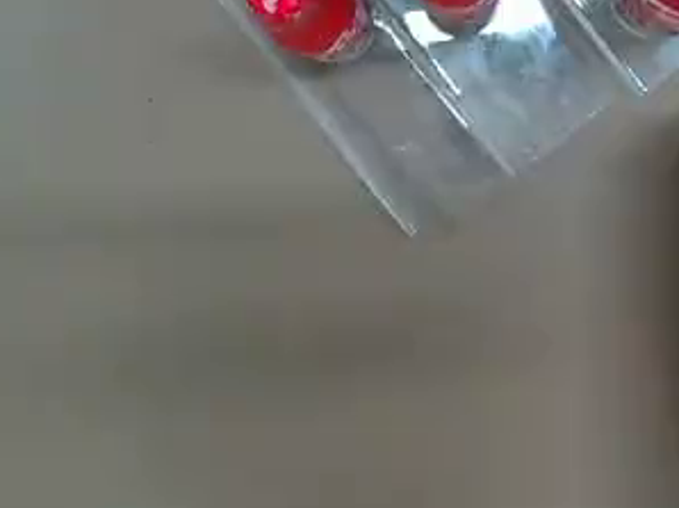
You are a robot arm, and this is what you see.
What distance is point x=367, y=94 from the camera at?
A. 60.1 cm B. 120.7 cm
A

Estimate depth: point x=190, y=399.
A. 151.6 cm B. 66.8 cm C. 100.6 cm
B

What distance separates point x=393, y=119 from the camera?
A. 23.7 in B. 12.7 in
A

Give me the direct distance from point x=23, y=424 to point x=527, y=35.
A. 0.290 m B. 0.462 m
B

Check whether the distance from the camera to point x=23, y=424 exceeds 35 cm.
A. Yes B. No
A

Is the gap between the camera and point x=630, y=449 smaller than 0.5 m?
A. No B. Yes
A

